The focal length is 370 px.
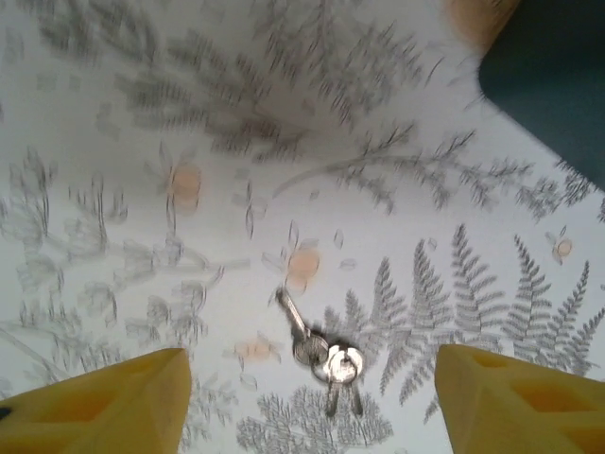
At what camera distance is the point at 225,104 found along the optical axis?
13.8cm

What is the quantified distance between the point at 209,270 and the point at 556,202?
159 millimetres

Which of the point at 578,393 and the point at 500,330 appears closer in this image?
the point at 578,393

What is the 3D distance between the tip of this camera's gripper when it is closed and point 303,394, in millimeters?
90

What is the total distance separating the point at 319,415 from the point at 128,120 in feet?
0.51

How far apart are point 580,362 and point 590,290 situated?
0.04m

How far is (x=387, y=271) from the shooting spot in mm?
164

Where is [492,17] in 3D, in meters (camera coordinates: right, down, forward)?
(0.074, -0.083, 0.145)

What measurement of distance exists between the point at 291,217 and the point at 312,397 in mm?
88

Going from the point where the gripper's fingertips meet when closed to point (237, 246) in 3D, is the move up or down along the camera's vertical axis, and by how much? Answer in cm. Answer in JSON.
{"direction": "up", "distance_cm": 2.7}

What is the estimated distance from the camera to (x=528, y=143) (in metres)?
0.16

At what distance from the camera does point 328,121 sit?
145mm

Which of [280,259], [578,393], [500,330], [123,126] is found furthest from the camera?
[500,330]

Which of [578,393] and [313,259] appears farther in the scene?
[313,259]

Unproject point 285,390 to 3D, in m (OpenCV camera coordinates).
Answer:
(-0.010, 0.075, 0.170)

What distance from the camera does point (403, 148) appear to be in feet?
0.50

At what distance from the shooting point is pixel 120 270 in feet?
0.48

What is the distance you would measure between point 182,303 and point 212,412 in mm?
56

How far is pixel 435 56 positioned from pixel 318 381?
150 mm

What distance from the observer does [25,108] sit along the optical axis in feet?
0.42

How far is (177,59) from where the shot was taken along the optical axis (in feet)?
0.43

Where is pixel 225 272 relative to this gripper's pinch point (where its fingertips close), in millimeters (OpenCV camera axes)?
(-35, -16, 59)

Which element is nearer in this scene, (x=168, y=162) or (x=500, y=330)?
(x=168, y=162)

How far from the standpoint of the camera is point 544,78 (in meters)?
0.12

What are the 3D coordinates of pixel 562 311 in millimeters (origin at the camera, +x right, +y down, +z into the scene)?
(129, 42, 183)

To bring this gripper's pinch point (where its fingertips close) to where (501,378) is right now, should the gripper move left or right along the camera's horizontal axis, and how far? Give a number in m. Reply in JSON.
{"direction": "right", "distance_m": 0.036}

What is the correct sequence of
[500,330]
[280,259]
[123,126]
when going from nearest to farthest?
1. [123,126]
2. [280,259]
3. [500,330]
